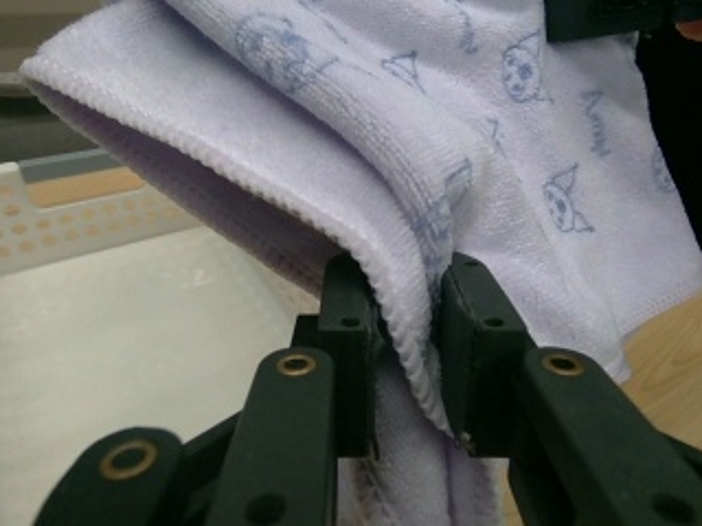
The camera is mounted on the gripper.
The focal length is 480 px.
How far from the camera would you say the spot at pixel [650, 288] is, in inches?
6.8 in
Estimate how far from the lens the spot at pixel [154, 342] is. I need it in inches.
12.8 in
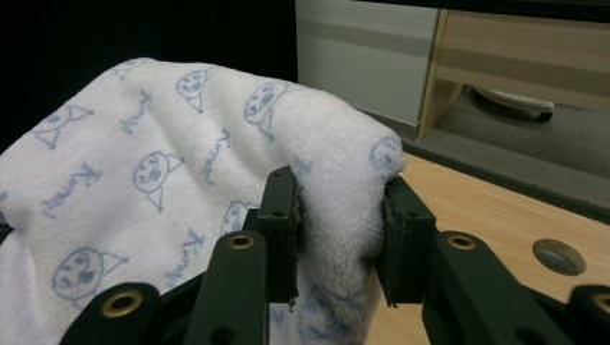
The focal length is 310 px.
How far from the camera would you say the spot at pixel [151, 89] is, in inches?
5.9 in
Estimate how far from the lens the wooden table seen at [497, 216] is. I need it in inches.
15.7 in
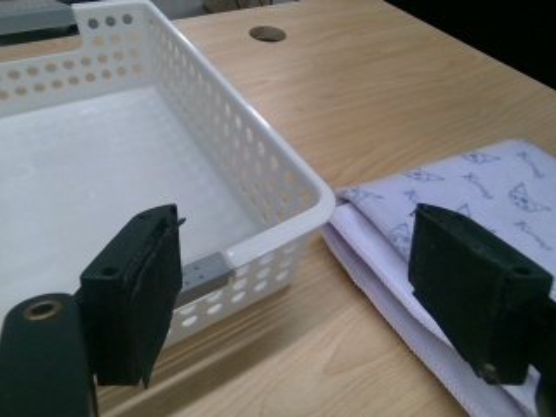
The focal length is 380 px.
How far from the camera would you say the folded cloth seen at [499, 195] is, in inches?
11.4 in
Estimate how far from the lens the spot at pixel [113, 186] is. I need it in inches.
11.1 in
